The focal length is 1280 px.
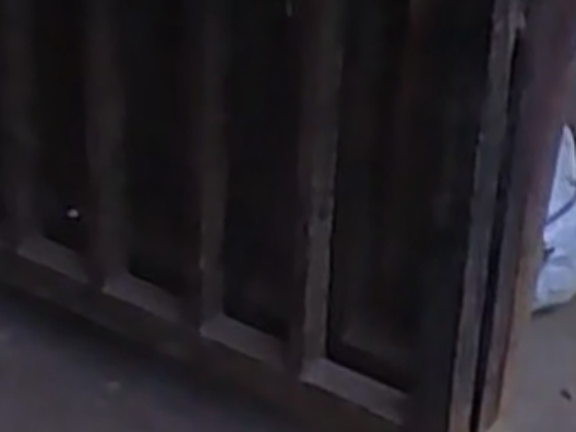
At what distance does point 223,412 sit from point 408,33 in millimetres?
363

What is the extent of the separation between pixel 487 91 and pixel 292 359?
0.288 meters

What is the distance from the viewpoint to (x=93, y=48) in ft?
3.301

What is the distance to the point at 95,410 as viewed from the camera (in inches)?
41.94

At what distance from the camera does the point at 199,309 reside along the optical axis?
3.351 ft

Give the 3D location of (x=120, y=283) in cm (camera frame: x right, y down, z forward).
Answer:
(-13.4, 5.4, 105.9)

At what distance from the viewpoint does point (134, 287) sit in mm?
1058

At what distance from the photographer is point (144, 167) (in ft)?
3.335

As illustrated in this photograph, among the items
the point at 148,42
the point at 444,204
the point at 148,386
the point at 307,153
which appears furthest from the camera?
the point at 148,386

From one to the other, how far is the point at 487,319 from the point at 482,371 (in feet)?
0.126

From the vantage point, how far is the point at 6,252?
1.096 m

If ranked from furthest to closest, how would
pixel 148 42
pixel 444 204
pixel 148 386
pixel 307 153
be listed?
pixel 148 386
pixel 148 42
pixel 307 153
pixel 444 204

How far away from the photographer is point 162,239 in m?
1.041

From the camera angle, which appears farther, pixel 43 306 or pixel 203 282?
pixel 43 306

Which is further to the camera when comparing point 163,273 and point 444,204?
point 163,273

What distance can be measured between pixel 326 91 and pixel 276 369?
9.37 inches

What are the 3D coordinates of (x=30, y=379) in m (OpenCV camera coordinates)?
(-0.211, 0.134, 1.087)

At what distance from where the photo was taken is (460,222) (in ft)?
2.636

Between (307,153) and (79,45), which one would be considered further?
(79,45)

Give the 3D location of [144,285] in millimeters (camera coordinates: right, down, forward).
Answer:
(-115, 56, 1060)

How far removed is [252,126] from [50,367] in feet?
0.989

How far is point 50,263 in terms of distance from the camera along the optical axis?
1080mm

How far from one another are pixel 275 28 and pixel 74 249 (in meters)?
0.318
